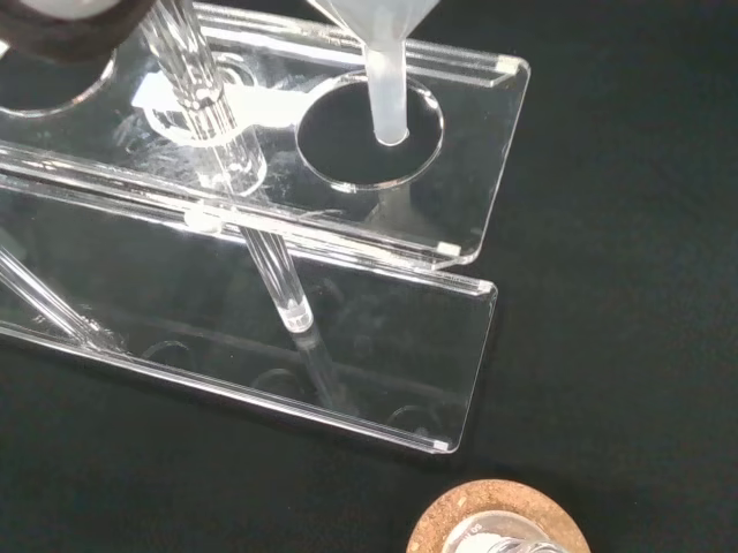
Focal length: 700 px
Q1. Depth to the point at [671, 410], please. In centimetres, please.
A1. 34.4 centimetres

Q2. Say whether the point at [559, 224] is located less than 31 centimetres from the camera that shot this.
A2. no

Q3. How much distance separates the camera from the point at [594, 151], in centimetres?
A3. 42.0 centimetres

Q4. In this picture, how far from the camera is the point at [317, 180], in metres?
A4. 0.202 metres

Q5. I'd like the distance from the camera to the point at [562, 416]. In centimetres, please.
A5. 34.8 centimetres

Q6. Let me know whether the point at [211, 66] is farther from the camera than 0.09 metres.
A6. yes

